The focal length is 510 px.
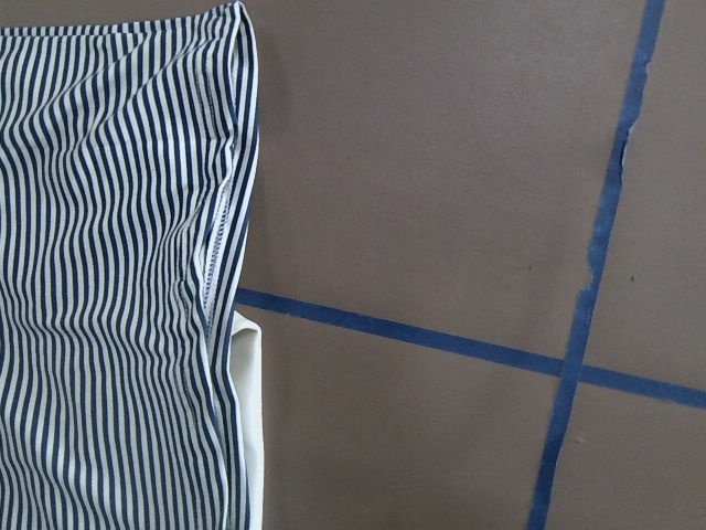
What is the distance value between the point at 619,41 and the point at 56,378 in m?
0.371

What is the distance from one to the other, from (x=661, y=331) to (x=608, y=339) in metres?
0.029

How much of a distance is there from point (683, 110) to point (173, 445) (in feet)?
1.112

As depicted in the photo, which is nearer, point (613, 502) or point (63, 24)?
point (613, 502)

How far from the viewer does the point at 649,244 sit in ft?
0.929

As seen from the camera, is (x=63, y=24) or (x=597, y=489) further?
(x=63, y=24)

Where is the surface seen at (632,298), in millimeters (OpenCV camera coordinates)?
(155, 20, 284)

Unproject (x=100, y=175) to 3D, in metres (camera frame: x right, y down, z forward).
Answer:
(-0.145, -0.050, 0.291)

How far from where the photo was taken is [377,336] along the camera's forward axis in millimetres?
294

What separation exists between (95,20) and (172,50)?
6.0 centimetres

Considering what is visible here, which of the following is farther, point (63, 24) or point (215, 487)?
point (63, 24)

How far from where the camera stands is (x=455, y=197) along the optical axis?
0.291m

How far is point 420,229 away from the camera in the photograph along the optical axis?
29.3 centimetres

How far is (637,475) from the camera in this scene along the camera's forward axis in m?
0.283

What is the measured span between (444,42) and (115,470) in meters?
0.307

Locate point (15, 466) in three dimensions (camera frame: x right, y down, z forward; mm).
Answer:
(-194, 116, 291)

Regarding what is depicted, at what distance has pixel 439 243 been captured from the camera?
0.292 m

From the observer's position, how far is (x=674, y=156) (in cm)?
28.3

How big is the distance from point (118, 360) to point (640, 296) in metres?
0.293

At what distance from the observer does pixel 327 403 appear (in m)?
0.296

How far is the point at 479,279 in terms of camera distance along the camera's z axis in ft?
0.951
